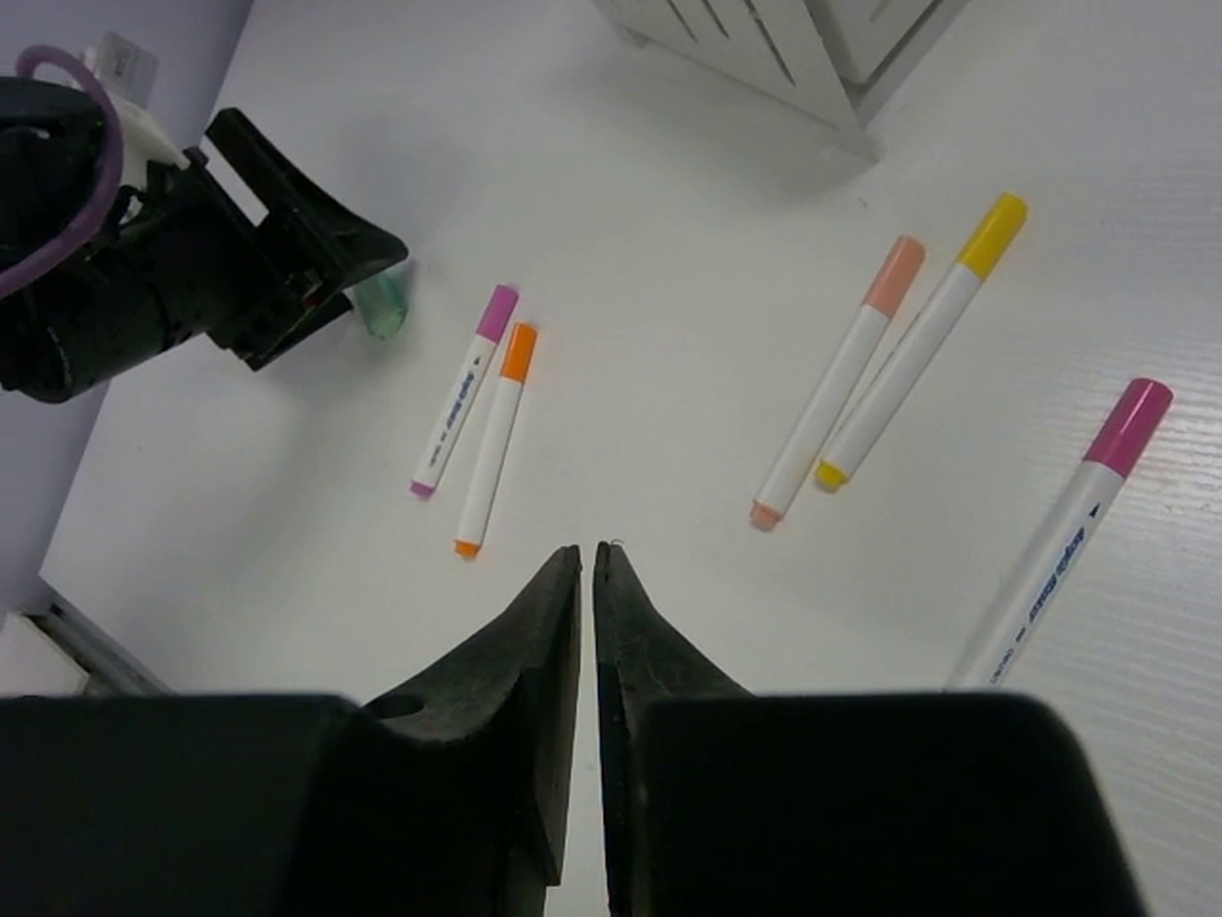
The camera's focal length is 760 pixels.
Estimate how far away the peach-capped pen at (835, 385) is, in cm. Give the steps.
Actual size ≈ 12.4 cm
Edges: (758, 529), (915, 240)
Apparent size = √((915 − 758)² + (529 − 240)²) = 329 px
Distance = focal length × actual size / apparent size = 760 × 12.4 / 329 = 28.6 cm
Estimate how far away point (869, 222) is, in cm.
30.1
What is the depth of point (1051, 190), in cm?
26.4
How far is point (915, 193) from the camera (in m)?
0.29
